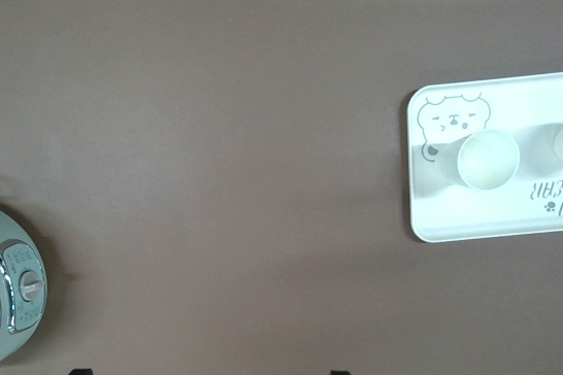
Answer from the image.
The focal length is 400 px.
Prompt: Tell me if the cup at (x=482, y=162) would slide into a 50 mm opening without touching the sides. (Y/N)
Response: N

